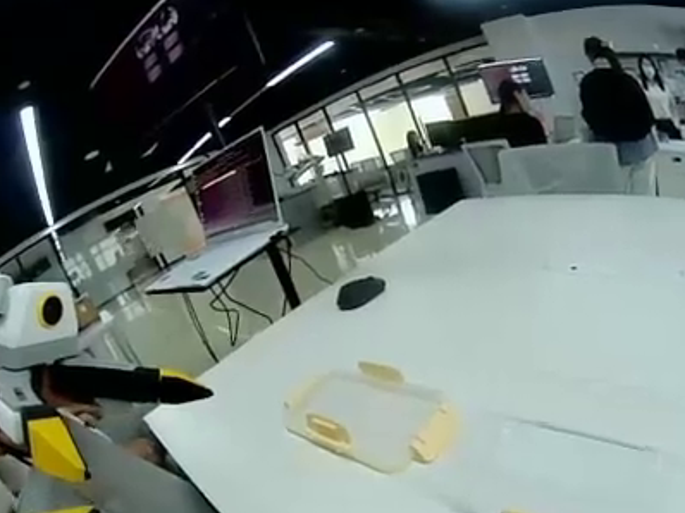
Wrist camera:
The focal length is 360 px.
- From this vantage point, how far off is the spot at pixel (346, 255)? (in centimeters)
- ~393.8 cm.
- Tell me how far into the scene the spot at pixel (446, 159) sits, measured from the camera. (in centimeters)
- ~406.1 cm.
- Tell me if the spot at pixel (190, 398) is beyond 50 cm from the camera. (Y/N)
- N.
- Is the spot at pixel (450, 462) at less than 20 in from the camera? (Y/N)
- Y.
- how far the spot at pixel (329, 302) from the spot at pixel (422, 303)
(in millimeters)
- ~211 mm.
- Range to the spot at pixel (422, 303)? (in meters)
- ~0.577 m.
